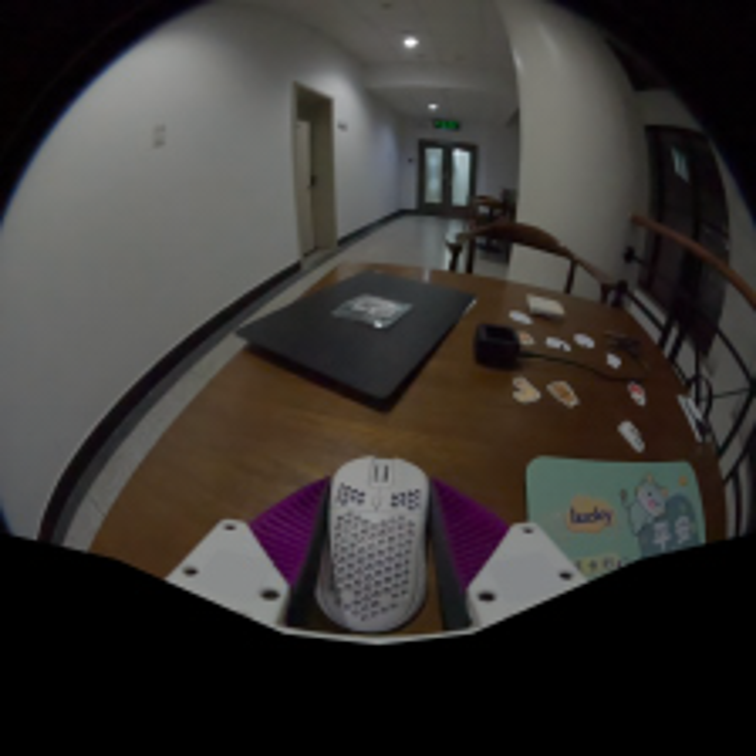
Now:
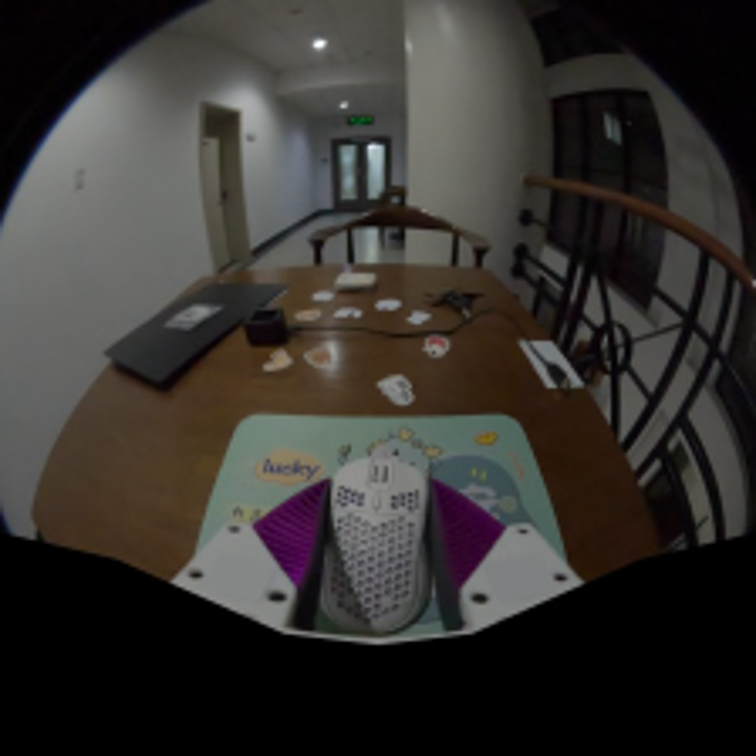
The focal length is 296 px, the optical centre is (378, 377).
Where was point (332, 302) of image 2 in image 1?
[534, 326]
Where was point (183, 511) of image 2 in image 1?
hidden
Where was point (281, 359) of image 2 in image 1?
[527, 389]
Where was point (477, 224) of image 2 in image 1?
[589, 254]
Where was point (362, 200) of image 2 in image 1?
[447, 205]
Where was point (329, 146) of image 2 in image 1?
[416, 146]
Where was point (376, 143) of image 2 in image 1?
[462, 149]
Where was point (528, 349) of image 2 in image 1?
[684, 404]
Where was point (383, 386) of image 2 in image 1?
[622, 431]
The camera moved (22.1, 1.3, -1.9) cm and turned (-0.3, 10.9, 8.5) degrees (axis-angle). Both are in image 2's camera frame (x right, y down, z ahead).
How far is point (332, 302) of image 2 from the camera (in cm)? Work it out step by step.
Match in image 1: (534, 326)
Lens distortion: too large to triangulate
Estimated depth ≈ 46.8 cm
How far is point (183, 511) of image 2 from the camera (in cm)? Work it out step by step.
Match in image 1: hidden, so can't triangulate
Estimated depth ≈ 17.9 cm
